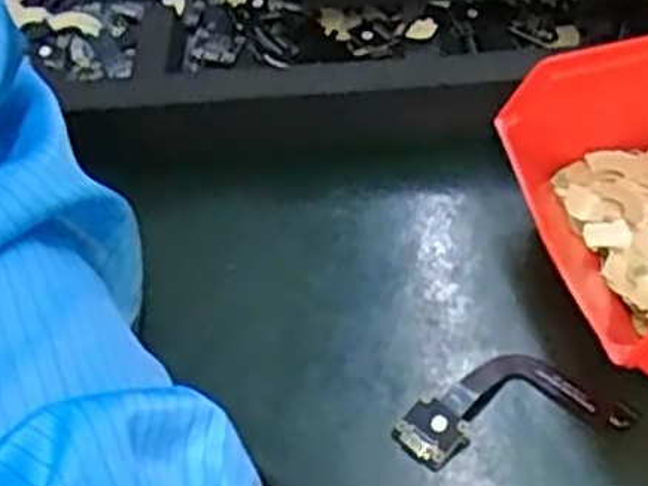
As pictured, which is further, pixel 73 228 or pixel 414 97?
pixel 414 97

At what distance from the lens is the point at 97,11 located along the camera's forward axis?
0.490m

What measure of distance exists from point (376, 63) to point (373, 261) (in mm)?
93

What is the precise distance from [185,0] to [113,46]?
0.139 ft

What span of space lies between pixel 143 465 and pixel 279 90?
0.694 ft

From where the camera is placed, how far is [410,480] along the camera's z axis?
32.7 cm

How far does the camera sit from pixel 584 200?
1.238 ft

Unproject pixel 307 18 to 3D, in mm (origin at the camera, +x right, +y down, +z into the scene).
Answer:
(-8, -106, 470)

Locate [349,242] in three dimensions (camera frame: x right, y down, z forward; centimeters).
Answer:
(1.0, 0.0, 39.9)

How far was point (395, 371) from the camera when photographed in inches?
13.84

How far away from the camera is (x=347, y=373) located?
0.355 metres

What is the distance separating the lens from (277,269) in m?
0.399

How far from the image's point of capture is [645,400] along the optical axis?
1.096 feet

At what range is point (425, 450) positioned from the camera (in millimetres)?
332

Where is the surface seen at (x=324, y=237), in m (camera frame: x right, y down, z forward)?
(0.000, -0.002, 0.407)

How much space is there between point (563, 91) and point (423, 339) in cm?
10.7

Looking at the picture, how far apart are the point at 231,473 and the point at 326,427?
2.64 inches

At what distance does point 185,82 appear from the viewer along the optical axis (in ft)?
1.463

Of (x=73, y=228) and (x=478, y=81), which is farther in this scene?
(x=478, y=81)

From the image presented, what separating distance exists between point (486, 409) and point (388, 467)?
3.9 centimetres
